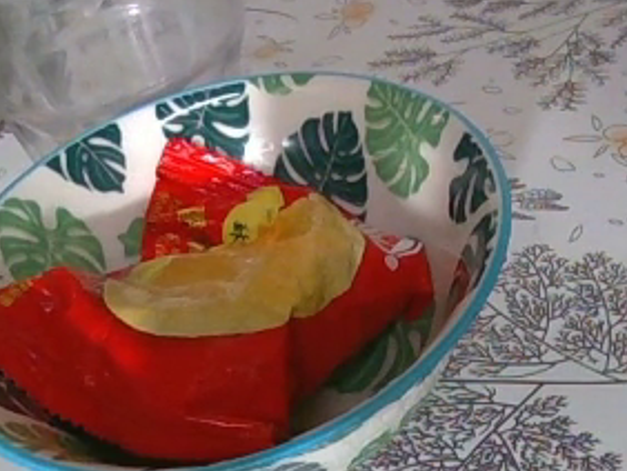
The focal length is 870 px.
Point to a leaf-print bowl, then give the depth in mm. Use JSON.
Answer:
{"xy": [474, 225], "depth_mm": 179}

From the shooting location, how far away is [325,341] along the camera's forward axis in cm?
17.8

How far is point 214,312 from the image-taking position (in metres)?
0.170

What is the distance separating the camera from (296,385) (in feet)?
0.560

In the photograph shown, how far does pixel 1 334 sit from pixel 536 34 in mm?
224

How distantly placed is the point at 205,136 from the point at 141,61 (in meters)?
0.024

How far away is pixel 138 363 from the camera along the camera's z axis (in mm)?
168

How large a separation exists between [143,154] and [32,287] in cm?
5.1

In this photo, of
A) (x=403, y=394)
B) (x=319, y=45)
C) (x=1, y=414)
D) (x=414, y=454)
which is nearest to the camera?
(x=403, y=394)

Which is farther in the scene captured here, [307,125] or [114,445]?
[307,125]

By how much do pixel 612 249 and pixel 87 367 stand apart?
14.1 cm

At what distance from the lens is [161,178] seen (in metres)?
0.230

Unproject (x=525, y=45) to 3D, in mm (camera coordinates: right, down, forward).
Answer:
(78, -69, 320)

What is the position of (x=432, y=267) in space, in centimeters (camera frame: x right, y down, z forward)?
(2.8, 0.8, 20.2)

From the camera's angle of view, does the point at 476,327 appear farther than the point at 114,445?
Yes

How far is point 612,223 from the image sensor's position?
0.240 metres

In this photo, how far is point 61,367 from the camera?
182 mm

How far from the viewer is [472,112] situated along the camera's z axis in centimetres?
29.5
